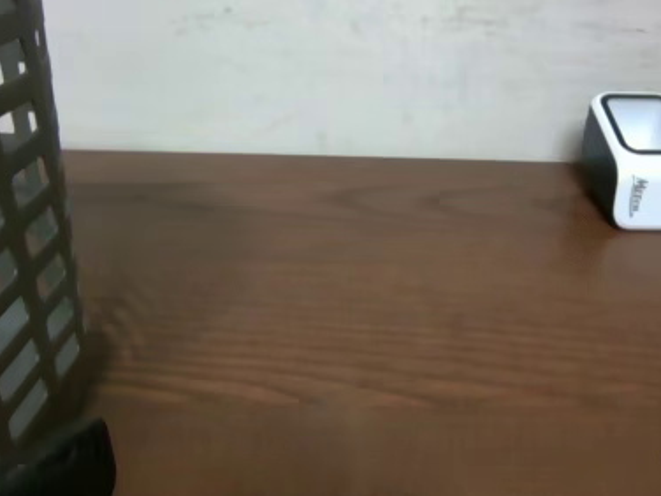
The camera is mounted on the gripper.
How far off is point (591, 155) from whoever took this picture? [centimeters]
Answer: Around 53.3 cm.
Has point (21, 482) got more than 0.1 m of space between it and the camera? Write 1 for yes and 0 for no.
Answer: 0
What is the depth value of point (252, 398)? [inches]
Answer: Around 12.9 in.
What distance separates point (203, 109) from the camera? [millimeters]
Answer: Around 612 mm.
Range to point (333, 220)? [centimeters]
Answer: Around 49.6 cm.
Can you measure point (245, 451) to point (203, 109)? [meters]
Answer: Around 0.410 m.
